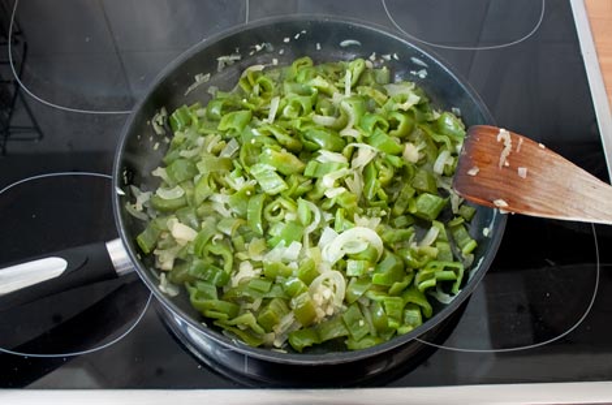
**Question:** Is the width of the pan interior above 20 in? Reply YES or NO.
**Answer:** NO

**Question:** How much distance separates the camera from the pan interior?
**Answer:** 31.3 in

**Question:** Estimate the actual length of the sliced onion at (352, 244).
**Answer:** 1.6 in

